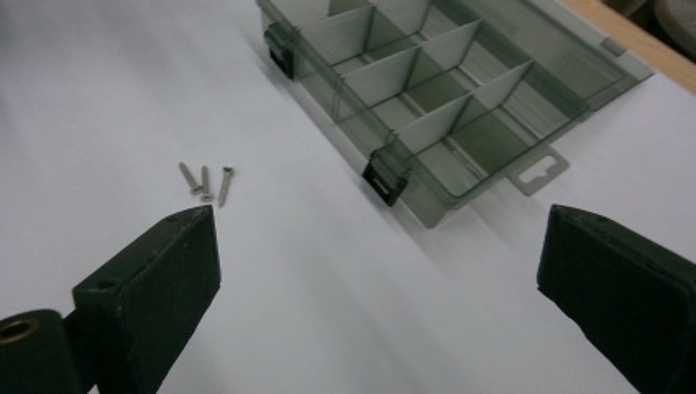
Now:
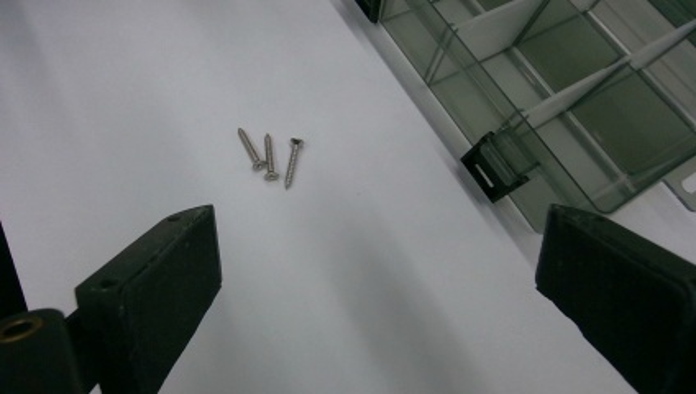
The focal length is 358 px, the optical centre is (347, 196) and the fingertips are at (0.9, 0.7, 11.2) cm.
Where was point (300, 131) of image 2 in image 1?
[230, 162]
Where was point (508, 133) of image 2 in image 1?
[387, 149]
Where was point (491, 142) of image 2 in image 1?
[377, 156]
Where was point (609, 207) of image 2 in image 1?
[460, 193]
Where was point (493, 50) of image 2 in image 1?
[385, 94]
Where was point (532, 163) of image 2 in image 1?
[406, 168]
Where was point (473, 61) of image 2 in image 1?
[357, 99]
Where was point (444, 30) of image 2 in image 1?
[335, 79]
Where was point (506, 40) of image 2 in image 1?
[394, 87]
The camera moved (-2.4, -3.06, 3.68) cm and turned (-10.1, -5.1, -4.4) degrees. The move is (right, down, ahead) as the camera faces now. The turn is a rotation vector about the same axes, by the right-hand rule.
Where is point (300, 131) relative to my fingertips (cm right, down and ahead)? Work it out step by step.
Match in image 1: (230, 162)
Lens distortion: small
Corrected for the turn = (230, 162) rotated by (10.1, 5.1, 4.4) degrees = (266, 90)
Disparity in y = 90 - 131 = -41 px
Pixels from centre = 90 - 196 = -106 px
Depth = (focal length * move down - pixels from centre * move ahead) / disparity = (358 * (-3.06) - (-106) * 3.68) / (-41) = (-1095.48 - (-390.08)) / (-41) = -705.4 / (-41) = 17.2 cm
Right of the camera = (x - centre x) * depth / focal length = (300 - 347) * 17.2 / 358 = -2.3 cm
Down from the camera = (y - centre y) * depth / focal length = (131 - 196) * 17.2 / 358 = -3.1 cm
Offset = (right, down, depth) - fingertips = (-2.3, -3.1, 17.2) - (0.9, 0.7, 11.2) = (-3.2, -3.8, 6.0) cm
Between the fingers? no
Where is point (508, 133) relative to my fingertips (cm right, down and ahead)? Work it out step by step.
Match in image 1: (387, 149)
Lens distortion: small
Corrected for the turn = (387, 149) rotated by (10.1, 5.1, 4.4) degrees = (428, 86)
Disparity in x = 428 - 508 = -80 px
Pixels from centre = 428 - 347 = 81 px
Depth = (focal length * move right - pixels from centre * move ahead) / disparity = (358 * (-2.4) - 81 * 3.68) / (-80) = (-859.2 - 298.08) / (-80) = -1157.28 / (-80) = 14.5 cm
Right of the camera = (x - centre x) * depth / focal length = (508 - 347) * 14.5 / 358 = 6.5 cm
Down from the camera = (y - centre y) * depth / focal length = (133 - 196) * 14.5 / 358 = -2.6 cm
Offset = (right, down, depth) - fingertips = (6.5, -2.6, 14.5) - (0.9, 0.7, 11.2) = (5.6, -3.3, 3.3) cm
Between the fingers? no
